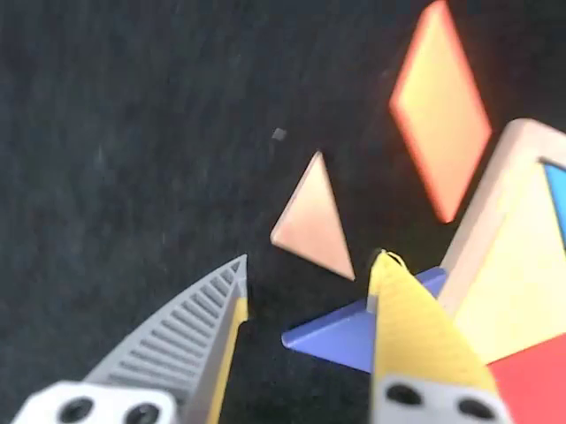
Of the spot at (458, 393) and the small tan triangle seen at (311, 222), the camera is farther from the small tan triangle seen at (311, 222).
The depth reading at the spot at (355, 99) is 14.2 centimeters.
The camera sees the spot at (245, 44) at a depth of 13.6 centimeters.
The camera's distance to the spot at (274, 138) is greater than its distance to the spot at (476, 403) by 6.9 centimeters.
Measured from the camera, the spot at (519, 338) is 15.5 centimeters away.
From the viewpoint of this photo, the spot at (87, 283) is 14.8 centimeters away.
